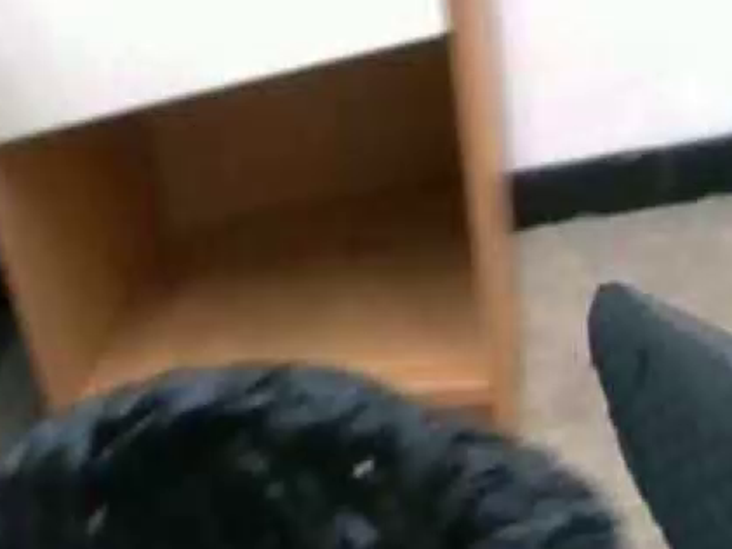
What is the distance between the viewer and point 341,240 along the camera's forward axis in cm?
88.1

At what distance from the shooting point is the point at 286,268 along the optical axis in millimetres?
862

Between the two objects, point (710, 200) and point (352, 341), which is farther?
point (710, 200)

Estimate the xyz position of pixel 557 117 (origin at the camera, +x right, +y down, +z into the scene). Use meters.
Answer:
(0.191, -0.122, 0.938)

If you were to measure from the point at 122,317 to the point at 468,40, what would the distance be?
17.09 inches

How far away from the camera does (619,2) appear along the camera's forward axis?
88.4 cm

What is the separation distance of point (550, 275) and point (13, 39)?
552mm

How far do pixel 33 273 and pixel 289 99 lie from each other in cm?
33.6

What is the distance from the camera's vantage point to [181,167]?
3.187ft

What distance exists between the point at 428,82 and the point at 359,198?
11.9cm

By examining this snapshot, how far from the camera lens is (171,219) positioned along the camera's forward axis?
97.8 cm

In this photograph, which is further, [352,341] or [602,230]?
[602,230]

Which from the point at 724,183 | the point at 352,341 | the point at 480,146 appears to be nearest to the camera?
the point at 480,146

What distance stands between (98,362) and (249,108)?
282mm

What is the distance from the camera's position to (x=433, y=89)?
911mm

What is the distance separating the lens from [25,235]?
0.69 m

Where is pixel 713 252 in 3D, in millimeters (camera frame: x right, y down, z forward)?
(318, -14, 871)

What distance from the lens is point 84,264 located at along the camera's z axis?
77.7cm

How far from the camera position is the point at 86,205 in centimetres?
79.0

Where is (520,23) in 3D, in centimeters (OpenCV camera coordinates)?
(14.9, -18.9, 90.4)

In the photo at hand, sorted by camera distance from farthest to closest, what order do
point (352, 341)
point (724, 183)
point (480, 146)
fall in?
point (724, 183)
point (352, 341)
point (480, 146)

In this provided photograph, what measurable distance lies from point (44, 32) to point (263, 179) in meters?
0.39
